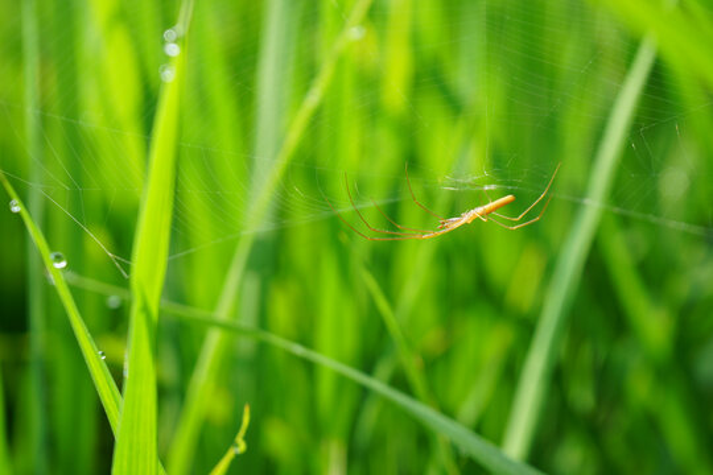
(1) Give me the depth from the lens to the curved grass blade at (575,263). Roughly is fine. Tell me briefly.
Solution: Close to 23 cm.
